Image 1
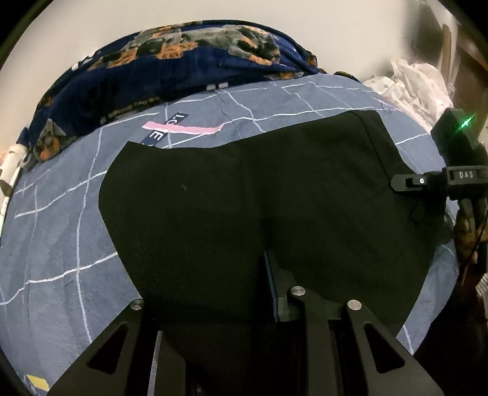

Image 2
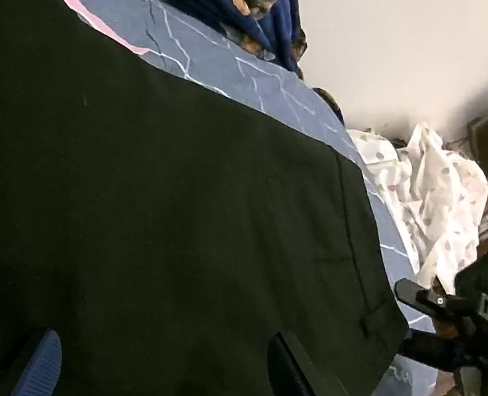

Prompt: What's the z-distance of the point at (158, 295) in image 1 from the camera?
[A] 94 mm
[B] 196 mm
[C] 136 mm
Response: A

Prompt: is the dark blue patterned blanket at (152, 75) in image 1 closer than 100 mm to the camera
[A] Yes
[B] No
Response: B

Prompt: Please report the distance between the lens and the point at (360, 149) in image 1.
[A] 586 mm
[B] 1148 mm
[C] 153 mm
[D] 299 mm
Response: C

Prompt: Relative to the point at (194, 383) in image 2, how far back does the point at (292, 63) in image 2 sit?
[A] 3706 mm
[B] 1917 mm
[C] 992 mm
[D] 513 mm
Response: D

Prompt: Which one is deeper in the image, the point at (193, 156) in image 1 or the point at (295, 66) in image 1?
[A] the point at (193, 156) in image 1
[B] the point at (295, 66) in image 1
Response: B

